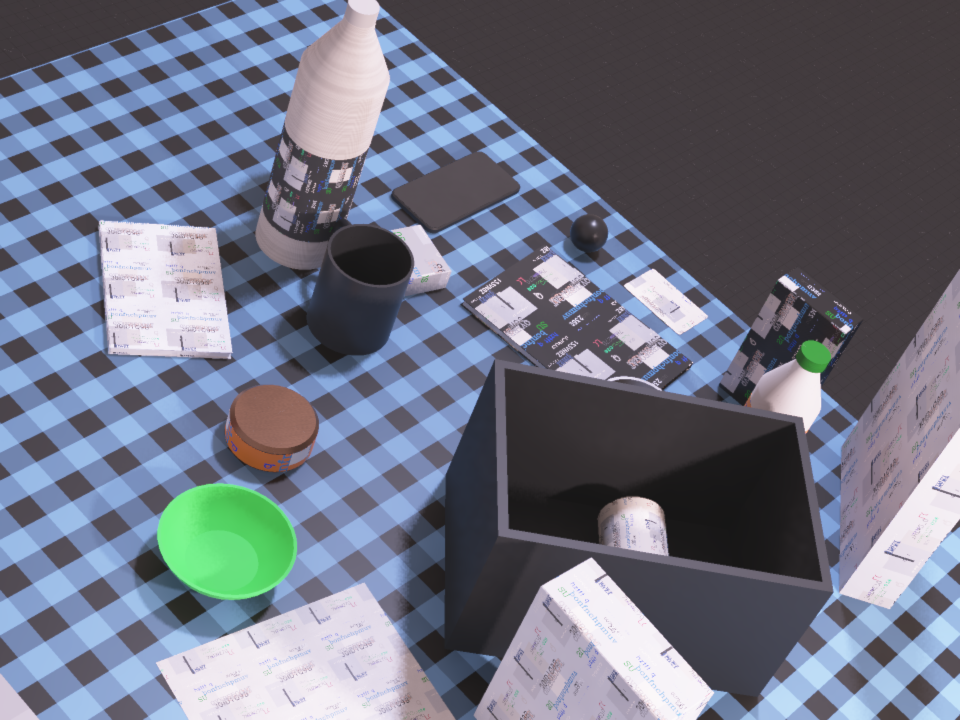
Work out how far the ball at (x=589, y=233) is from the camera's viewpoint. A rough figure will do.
6 ft

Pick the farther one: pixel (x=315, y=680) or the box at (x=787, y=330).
the box at (x=787, y=330)

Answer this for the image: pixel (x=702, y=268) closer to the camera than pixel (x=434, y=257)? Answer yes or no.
no

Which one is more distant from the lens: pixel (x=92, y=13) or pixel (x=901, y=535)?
pixel (x=92, y=13)

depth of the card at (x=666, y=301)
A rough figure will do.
7 ft

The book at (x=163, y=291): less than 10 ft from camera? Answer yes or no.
yes

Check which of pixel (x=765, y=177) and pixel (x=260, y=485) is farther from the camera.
pixel (x=765, y=177)

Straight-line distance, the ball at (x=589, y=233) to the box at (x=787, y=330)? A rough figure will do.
1 ft

